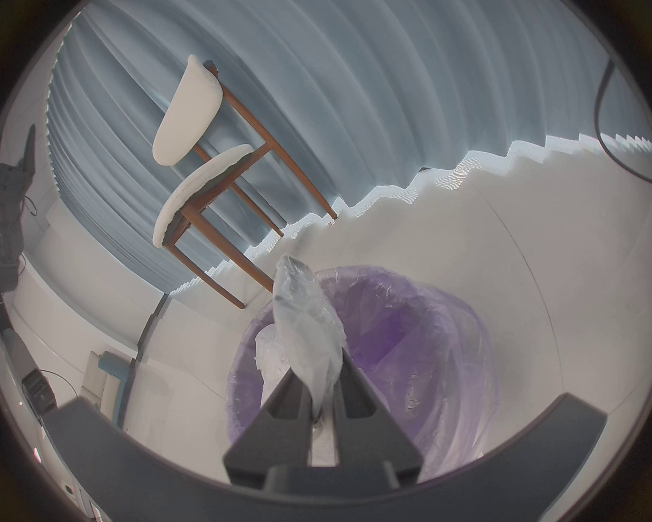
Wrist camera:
The range from the camera to point (442, 322) is ten centimetres.
Going straight from point (416, 185) to point (210, 343) covers one hundred twelve centimetres.
Along the camera's viewing axis, point (433, 238) is forty centimetres out.
The photo places point (416, 185) at a depth of fifty-six centimetres.
